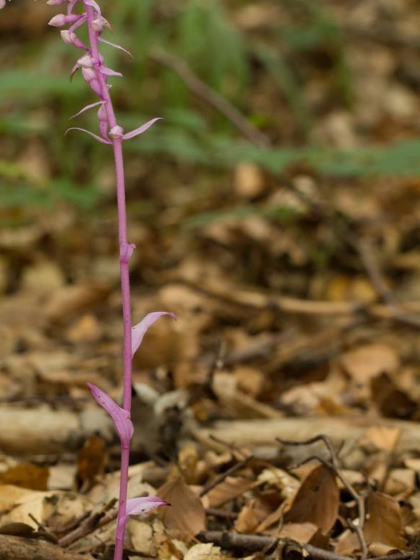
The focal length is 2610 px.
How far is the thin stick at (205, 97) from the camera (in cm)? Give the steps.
Endpoints: (156, 50), (266, 146)
Real size ≈ 9.7 cm
Size in pixels = sqrt((266 - 156)^2 + (146 - 50)^2) = 146 px
Depth = focal length * real size / size in pixels = 2610 * 9.7 / 146 = 173.4 cm
